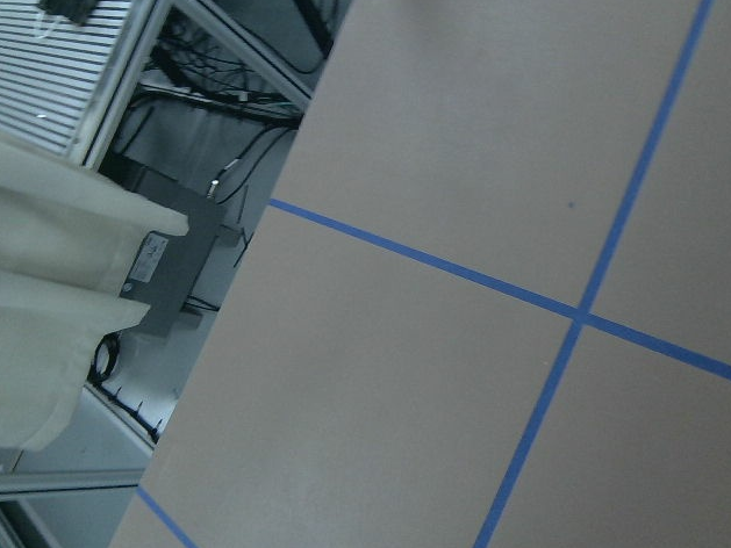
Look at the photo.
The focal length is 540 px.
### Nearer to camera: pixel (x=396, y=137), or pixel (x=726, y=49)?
pixel (x=726, y=49)

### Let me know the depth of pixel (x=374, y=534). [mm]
500 mm

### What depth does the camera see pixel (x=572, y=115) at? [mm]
507 mm

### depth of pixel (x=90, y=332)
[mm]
1175 mm

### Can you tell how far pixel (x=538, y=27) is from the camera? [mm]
549 mm

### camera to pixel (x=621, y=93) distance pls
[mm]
489 mm

